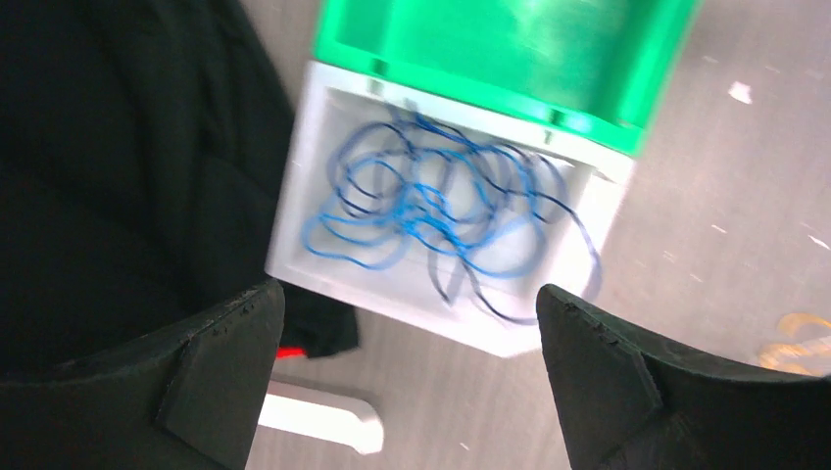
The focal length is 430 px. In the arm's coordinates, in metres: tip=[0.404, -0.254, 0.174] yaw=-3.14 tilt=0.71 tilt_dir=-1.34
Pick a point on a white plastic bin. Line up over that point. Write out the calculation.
White plastic bin: pixel (344, 98)
Spot straight below the gripper: (453, 225)
Error right in the picture ≈ -0.053 m
Error up in the picture ≈ 0.077 m
Picture right, in the arm's axes = (cos(yaw), sin(yaw)) = (cos(-3.14), sin(-3.14)) = (-1.000, -0.002)
Picture up, in the arm's axes = (-sin(yaw), cos(yaw)) = (0.002, -1.000)
Move = error right * picture right + error up * picture up = -0.053 * (-1.000, -0.002) + 0.077 * (0.002, -1.000) = (0.053, -0.077) m
Target = tip + move = (0.404, -0.254) + (0.053, -0.077) = (0.457, -0.331) m
Distance to move = sqrt(0.053^2 + (-0.077)^2) = 0.093 m
Lined up already (within 0.02 m)? 0.093 >= 0.02, so no
